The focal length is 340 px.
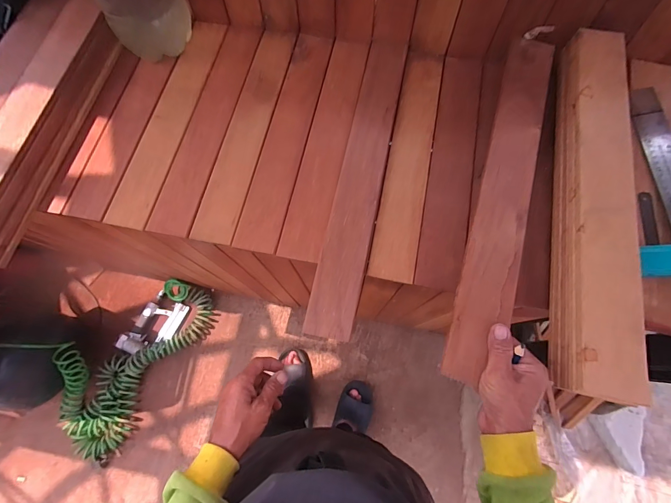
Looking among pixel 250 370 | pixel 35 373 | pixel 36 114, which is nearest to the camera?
pixel 250 370

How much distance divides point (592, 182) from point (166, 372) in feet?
4.455

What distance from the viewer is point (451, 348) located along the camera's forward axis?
1.245 ft

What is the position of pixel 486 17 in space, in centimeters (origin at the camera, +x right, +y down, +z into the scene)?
(24.1, -37.2, 52.9)

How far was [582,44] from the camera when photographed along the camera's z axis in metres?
0.490

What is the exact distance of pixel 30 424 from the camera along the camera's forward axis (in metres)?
1.239

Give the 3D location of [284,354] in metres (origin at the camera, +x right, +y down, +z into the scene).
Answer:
(-0.177, 0.359, 1.217)

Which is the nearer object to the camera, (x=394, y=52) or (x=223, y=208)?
(x=223, y=208)

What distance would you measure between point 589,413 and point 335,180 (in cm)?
116.6

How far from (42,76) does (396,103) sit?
54.9cm

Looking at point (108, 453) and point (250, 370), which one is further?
point (108, 453)

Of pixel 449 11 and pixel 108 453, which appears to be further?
pixel 108 453

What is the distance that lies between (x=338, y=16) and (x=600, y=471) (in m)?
1.487

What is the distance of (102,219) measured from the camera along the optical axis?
51.7 cm

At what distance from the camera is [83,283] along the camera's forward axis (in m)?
1.337

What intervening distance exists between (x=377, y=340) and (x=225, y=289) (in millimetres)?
579

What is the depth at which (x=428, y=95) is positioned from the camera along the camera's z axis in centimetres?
56.8

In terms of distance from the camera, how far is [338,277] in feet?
1.535

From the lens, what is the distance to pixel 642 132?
48.5cm

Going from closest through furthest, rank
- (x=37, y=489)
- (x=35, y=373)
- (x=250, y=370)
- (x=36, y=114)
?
(x=250, y=370), (x=36, y=114), (x=35, y=373), (x=37, y=489)

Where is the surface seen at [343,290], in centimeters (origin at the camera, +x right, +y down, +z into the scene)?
(1.1, 5.2, 46.4)

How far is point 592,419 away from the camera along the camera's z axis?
1120mm

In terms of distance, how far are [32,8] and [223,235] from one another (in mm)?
510
